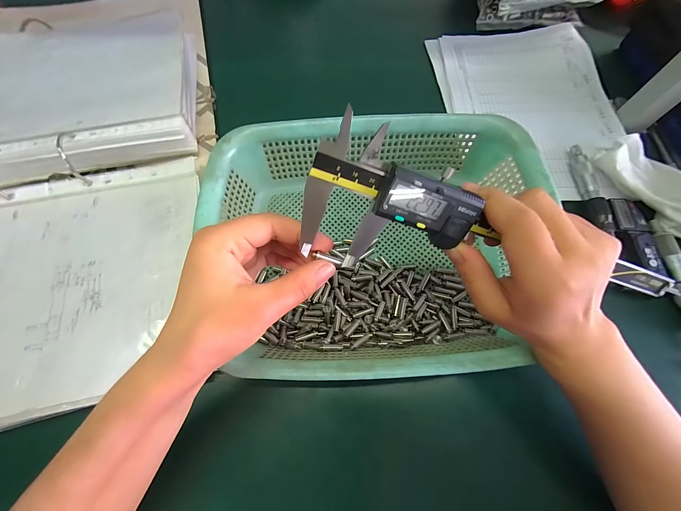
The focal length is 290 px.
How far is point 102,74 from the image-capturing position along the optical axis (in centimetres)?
35.1

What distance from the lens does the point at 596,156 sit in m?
0.352

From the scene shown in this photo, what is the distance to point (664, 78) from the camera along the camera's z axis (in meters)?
0.323

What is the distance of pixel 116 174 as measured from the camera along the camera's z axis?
0.331 meters

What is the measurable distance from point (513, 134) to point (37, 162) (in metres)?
0.489

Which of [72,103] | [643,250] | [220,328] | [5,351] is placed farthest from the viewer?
[72,103]

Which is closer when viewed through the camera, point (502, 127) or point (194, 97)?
point (502, 127)

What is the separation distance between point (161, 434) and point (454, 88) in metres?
0.492

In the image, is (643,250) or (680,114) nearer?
(643,250)

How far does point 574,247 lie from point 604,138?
331 millimetres

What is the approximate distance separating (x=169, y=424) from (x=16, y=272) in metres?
0.263

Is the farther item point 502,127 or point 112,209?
point 112,209

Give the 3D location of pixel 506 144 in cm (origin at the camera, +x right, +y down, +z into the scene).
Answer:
(15.3, -10.2, 27.2)

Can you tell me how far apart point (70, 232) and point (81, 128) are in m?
0.114

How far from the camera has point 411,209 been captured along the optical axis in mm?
165

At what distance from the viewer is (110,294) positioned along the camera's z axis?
28.9 centimetres

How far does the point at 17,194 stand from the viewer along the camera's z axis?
317 millimetres

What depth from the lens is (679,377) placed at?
0.922 feet

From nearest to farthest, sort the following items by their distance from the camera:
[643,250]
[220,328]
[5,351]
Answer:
[220,328]
[5,351]
[643,250]

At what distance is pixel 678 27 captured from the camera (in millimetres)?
350

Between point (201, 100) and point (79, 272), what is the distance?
26.0 cm

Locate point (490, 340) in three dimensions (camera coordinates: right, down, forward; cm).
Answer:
(13.1, 7.4, 25.7)

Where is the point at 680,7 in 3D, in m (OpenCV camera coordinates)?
(0.402, -0.293, 0.348)
